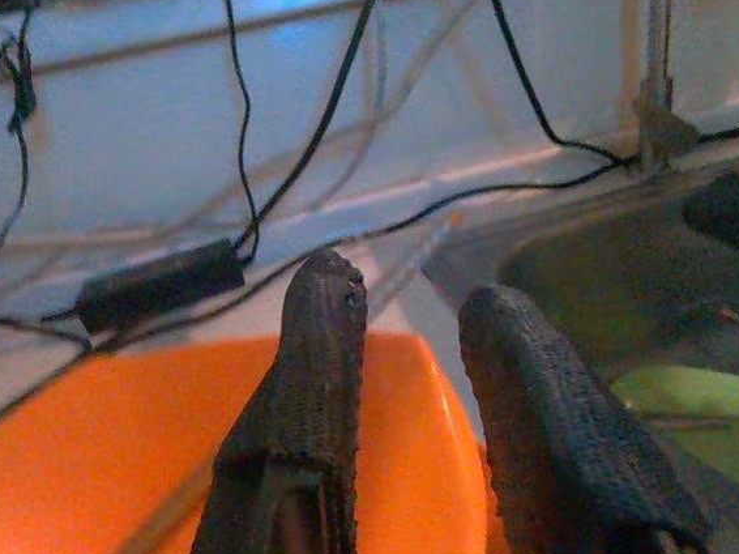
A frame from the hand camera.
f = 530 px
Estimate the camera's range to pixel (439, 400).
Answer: 16.4cm
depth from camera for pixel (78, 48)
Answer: 40.3cm
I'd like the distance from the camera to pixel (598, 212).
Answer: 45.7cm
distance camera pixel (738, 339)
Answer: 49.3cm
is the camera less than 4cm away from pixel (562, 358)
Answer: No
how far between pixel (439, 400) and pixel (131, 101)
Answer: 38.2cm
